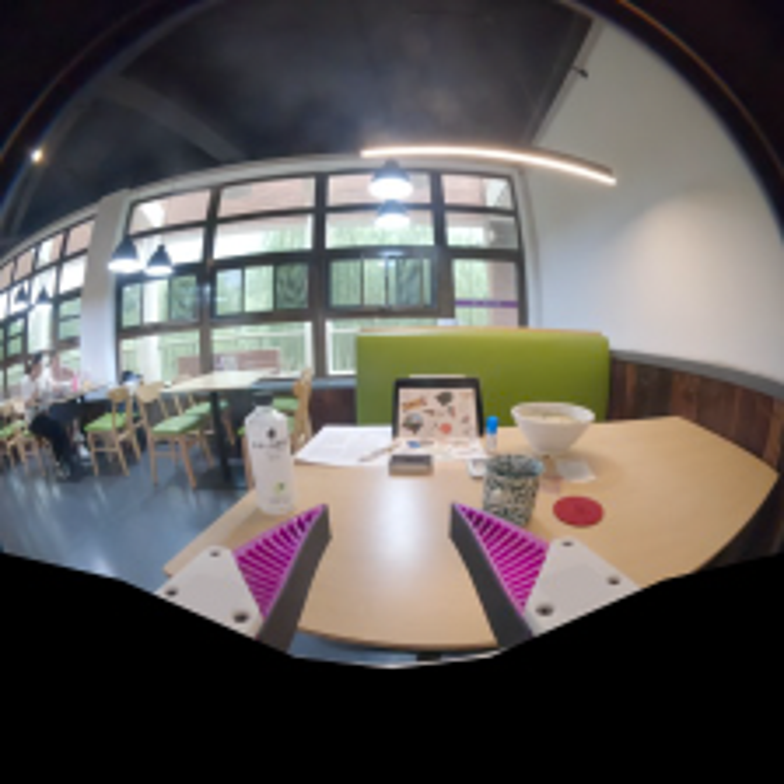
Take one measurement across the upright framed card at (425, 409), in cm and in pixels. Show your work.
Real size: about 24.7 cm
Edge pixels: (393, 409), (481, 409)
Size in pixels = 481 - 393 = 88 px
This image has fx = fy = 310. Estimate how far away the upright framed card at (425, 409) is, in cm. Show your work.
Distance from the camera = focal length * real size / size in pixels = 310 * 24.7 / 88 = 87.0 cm
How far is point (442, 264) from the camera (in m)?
3.129
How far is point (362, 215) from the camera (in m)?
2.967
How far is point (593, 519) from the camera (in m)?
0.359
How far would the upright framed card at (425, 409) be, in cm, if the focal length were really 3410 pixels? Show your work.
Distance from the camera = focal length * real size / size in pixels = 3410 * 24.7 / 88 = 957.1 cm
